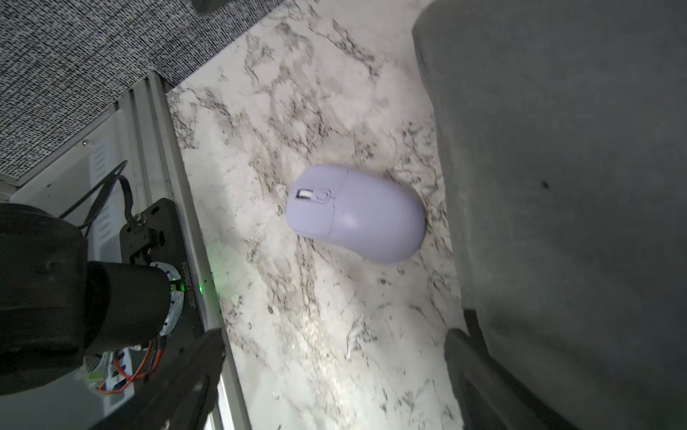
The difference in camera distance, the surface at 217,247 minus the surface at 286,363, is 50 mm.
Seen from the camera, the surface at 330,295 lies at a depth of 192 mm.
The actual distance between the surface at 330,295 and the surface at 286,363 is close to 60 mm.
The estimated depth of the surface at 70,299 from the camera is 141 mm.
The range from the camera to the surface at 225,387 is 193 mm.
